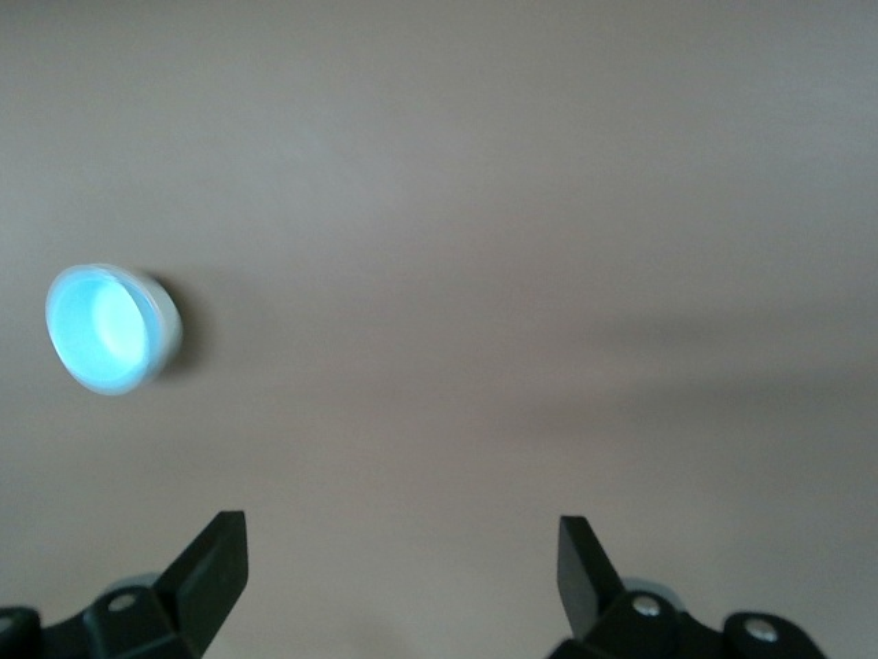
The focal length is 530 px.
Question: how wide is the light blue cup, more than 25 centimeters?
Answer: Nope.

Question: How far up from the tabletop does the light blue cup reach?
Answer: 5.1 centimeters.

